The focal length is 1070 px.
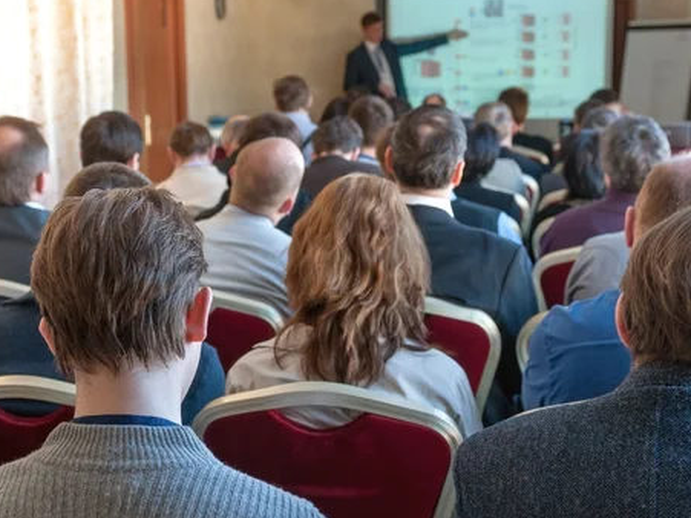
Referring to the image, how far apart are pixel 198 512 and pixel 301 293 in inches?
43.6

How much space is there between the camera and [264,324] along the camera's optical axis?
2.70 meters

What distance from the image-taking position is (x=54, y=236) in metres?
1.28

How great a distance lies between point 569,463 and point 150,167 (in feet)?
26.3

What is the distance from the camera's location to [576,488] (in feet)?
4.24

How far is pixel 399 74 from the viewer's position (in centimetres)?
1114

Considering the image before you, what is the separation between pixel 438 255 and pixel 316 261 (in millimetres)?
864

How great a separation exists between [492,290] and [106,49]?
4023 millimetres

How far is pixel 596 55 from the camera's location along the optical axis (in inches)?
445

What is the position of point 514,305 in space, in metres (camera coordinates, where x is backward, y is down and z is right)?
(-3.03, 0.13, 0.47)

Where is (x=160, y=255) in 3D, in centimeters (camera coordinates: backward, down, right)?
(-127, 0, -22)

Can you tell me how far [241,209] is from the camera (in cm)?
332

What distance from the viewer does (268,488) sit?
1226mm

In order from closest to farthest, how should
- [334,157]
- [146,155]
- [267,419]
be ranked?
[267,419] → [334,157] → [146,155]

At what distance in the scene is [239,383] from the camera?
2.20m

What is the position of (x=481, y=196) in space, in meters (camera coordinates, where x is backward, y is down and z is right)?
(-4.69, -0.27, 0.59)

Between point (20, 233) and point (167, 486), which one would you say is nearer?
point (167, 486)

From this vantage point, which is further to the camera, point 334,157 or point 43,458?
point 334,157

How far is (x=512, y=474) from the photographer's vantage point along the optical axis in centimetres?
133

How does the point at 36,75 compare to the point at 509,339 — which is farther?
the point at 36,75

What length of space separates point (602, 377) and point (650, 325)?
0.99 metres

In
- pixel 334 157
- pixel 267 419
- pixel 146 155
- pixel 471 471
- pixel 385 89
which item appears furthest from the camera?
pixel 385 89

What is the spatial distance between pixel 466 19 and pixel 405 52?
2.41ft
